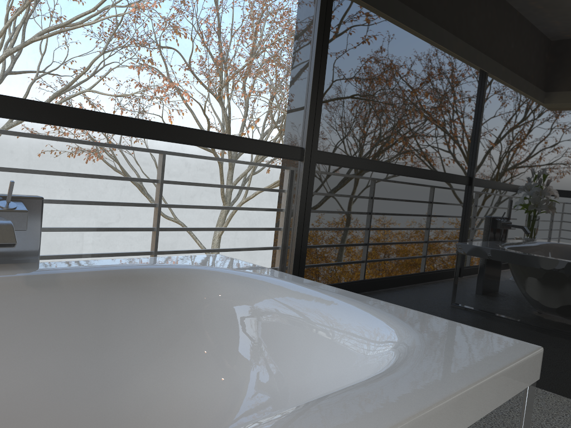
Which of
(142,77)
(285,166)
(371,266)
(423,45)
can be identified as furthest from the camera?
(285,166)

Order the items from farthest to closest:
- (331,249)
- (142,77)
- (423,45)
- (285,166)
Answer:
(285,166) > (142,77) > (331,249) > (423,45)

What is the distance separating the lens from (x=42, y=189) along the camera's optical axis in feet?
11.8

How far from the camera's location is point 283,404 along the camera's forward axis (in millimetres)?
1486

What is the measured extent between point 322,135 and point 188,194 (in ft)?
5.34

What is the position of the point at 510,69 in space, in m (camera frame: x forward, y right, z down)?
(2.47, 1.12, -0.70)

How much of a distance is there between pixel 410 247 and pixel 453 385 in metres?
1.94

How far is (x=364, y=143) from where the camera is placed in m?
3.07

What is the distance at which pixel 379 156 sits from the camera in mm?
2989

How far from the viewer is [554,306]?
230cm

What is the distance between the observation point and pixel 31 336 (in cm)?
141

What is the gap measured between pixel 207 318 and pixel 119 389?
0.36 m

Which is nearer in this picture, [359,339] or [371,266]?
[359,339]

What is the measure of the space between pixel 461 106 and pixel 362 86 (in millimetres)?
681

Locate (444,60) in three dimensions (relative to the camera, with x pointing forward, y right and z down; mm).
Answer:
(2714, 871, -816)

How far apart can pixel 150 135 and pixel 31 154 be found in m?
1.54

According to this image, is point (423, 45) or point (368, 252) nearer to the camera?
point (423, 45)

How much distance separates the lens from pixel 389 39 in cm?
296

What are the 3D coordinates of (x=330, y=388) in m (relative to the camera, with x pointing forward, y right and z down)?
(1.38, 0.13, 0.50)

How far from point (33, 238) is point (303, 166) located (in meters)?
1.98

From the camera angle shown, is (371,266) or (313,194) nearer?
(371,266)

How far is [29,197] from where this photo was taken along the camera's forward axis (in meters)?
1.63

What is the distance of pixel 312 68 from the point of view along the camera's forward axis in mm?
3299
